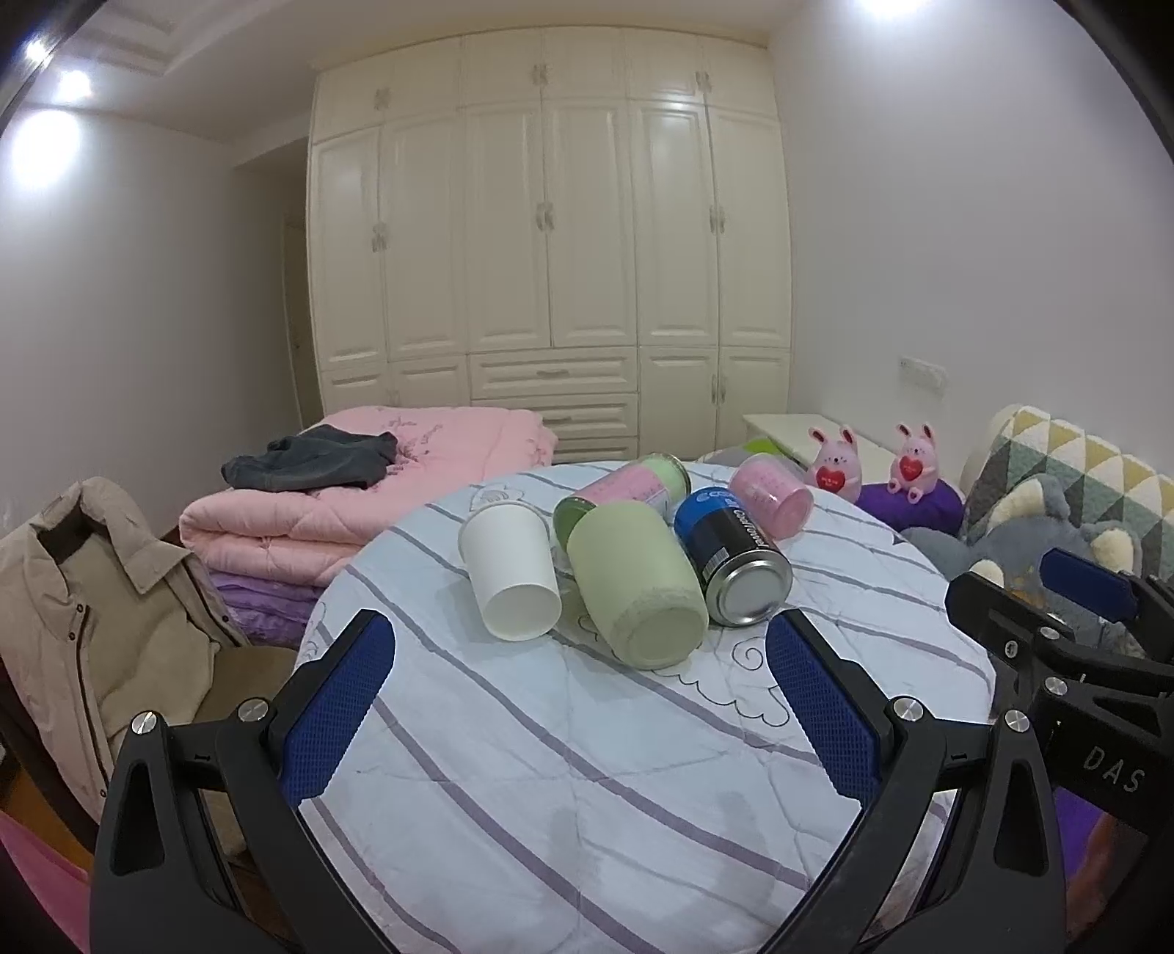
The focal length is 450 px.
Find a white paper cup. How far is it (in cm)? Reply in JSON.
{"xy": [503, 541], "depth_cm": 30.6}
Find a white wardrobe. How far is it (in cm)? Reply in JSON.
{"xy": [548, 220], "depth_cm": 178.4}
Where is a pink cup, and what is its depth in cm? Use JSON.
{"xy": [772, 492], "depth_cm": 39.0}
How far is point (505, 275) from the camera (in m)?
1.871
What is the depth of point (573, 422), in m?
2.130
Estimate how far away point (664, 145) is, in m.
1.645
